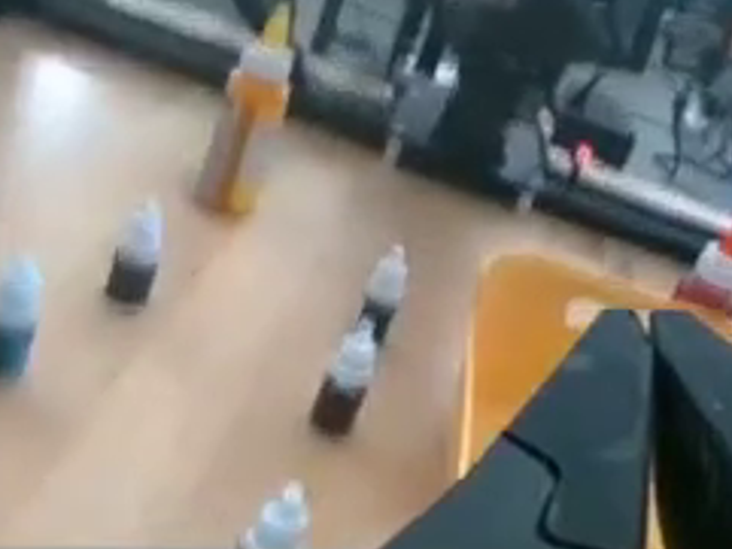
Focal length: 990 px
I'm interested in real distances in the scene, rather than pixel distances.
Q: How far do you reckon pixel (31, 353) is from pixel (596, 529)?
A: 38 cm
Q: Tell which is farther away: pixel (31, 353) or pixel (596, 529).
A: Pixel (31, 353)
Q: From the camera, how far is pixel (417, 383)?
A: 48 cm
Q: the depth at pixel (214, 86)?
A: 77 cm
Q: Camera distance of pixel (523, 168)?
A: 76 cm
